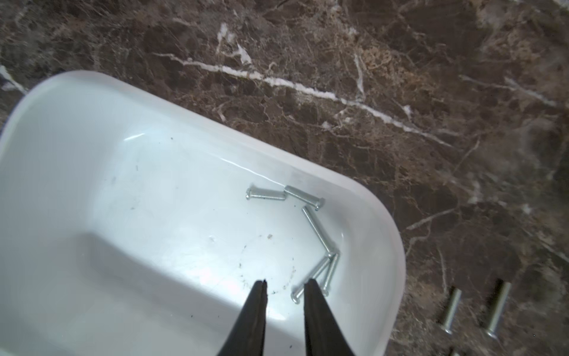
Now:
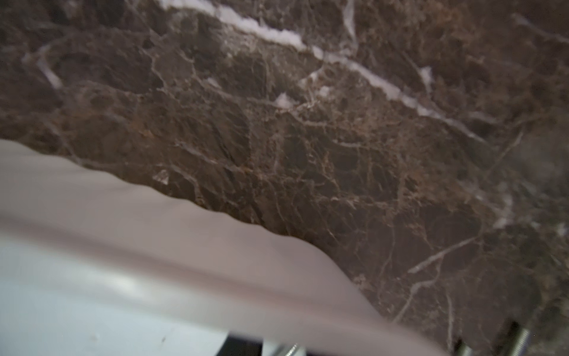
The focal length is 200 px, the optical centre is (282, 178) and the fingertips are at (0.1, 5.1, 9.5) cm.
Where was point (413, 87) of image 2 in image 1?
[400, 116]
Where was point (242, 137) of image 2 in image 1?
[304, 143]
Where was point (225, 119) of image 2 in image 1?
[296, 134]
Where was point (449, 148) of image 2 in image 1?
[427, 150]
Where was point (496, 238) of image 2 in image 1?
[471, 210]
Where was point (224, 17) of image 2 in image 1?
[297, 88]
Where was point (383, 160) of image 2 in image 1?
[383, 156]
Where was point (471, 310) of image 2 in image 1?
[459, 263]
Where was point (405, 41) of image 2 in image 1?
[392, 92]
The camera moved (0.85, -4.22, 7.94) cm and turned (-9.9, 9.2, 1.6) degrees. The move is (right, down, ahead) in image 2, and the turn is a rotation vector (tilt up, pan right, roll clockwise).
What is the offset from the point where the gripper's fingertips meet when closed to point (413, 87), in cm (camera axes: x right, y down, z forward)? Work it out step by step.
Match in image 1: (400, 116)
Lens distortion: small
Corrected for the turn = (400, 116) rotated by (9.9, -9.2, -1.6) degrees = (364, 79)
Disparity in x = 364 - 413 = -49 px
Pixels from centre = 364 - 282 = 82 px
Depth = (focal length × move right - pixels from centre × move ahead) / disparity = (200 × 0.85 - 82 × 7.94) / (-49) = (170 - 651.08) / (-49) = -481.08 / (-49) = 9.8 cm
Right of the camera ≈ 6.5 cm
Down from the camera ≈ -4.2 cm
Offset = (right, down, depth) - fingertips = (6.5, -4.2, 9.8) - (0.1, 5.1, 9.5) = (6.4, -9.3, 0.3) cm
If I closed now, would that point be between the fingertips? no
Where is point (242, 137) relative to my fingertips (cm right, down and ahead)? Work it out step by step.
Match in image 1: (304, 143)
Lens distortion: small
Corrected for the turn = (304, 143) rotated by (9.9, -9.2, -1.6) degrees = (270, 106)
Disparity in y = 106 - 137 = -31 px
Pixels from centre = 106 - 178 = -72 px
Depth = (focal length × move down - pixels from centre × move ahead) / disparity = (200 × (-4.22) - (-72) × 7.94) / (-31) = (-844 - (-571.68)) / (-31) = -272.32 / (-31) = 8.8 cm
Right of the camera = (x - centre x) × depth / focal length = (242 - 282) × 8.8 / 200 = -1.8 cm
Down from the camera = (y - centre y) × depth / focal length = (137 - 178) × 8.8 / 200 = -1.8 cm
Offset = (right, down, depth) - fingertips = (-1.8, -1.8, 8.8) - (0.1, 5.1, 9.5) = (-1.9, -6.9, -0.7) cm
If I closed now, would that point be between the fingertips? no
